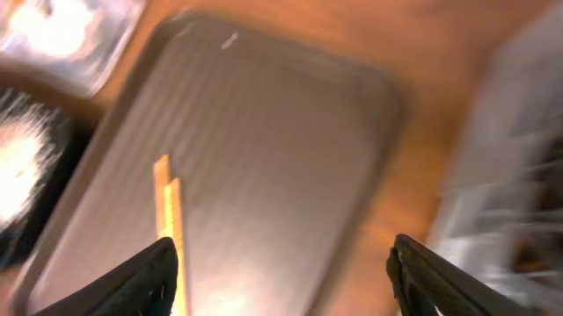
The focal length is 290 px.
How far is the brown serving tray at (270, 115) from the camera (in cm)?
31.5
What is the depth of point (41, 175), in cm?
33.8
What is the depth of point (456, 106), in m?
0.27
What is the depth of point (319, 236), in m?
0.27
